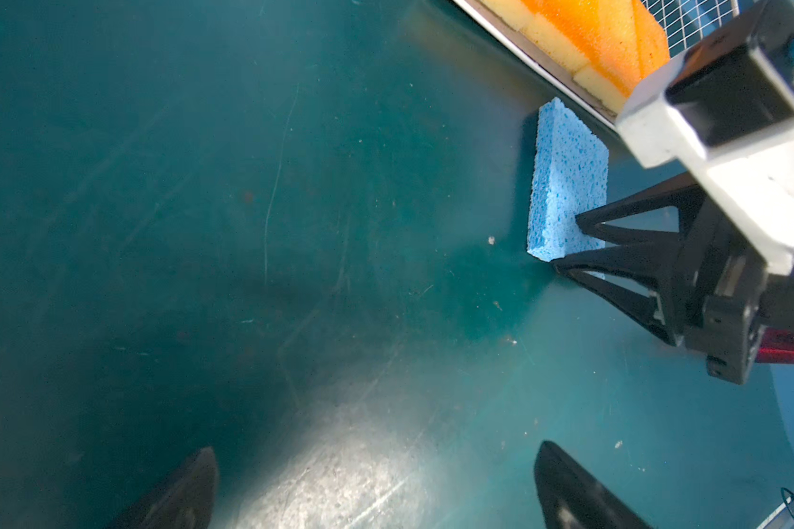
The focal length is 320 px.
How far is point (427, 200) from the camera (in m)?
0.177
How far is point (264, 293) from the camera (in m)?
0.127
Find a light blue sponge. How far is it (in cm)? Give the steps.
Pixel: (572, 154)
Edges: (565, 255), (572, 112)
Apparent size = √((572 - 565)² + (255 - 112)²) = 143 px
True size ≈ 10.8 cm
Depth = focal length · true size / apparent size = 320 · 10.8 / 143 = 24.2 cm
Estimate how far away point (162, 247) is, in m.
0.112
